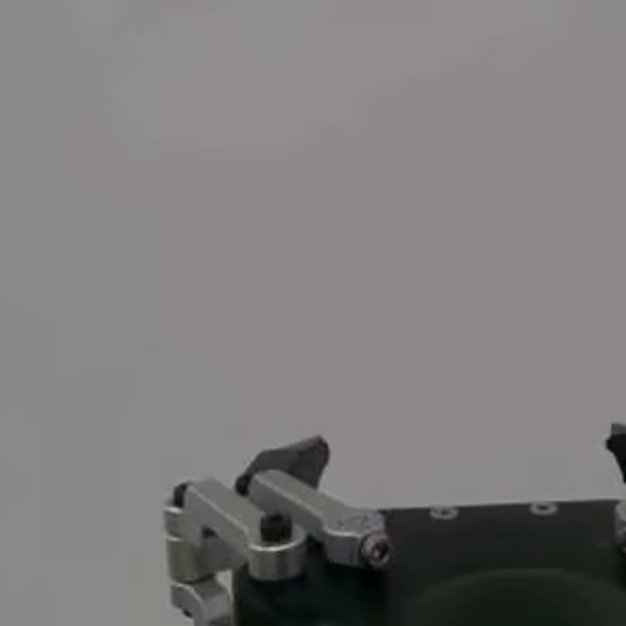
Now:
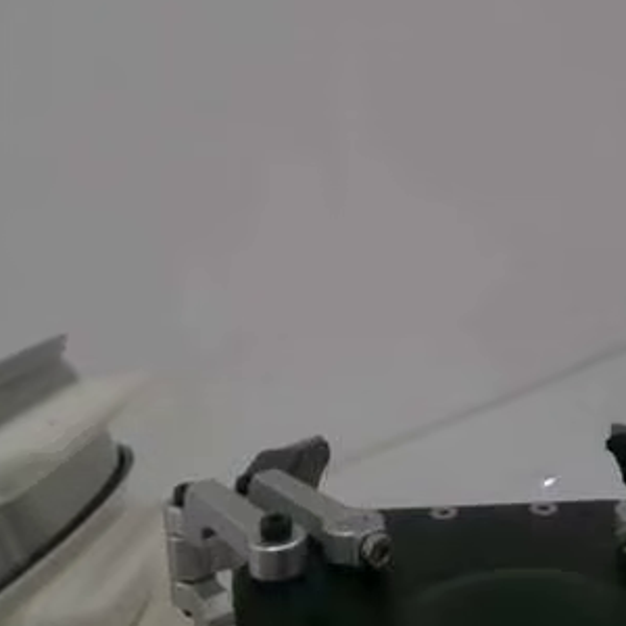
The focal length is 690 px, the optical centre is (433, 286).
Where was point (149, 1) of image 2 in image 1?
[478, 223]
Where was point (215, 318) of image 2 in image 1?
hidden
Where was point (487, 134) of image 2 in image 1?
out of view
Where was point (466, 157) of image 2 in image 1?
out of view
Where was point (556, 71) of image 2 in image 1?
out of view
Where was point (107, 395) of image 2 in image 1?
out of view
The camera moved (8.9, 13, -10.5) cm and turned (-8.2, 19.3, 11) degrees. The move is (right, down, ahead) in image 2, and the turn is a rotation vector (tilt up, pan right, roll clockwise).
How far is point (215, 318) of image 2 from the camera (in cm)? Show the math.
Match in image 1: hidden, so can't triangulate
Estimated depth ≈ 61.8 cm
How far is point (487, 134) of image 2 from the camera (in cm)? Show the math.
Match in image 1: out of view, so can't triangulate
Estimated depth ≈ 57.5 cm
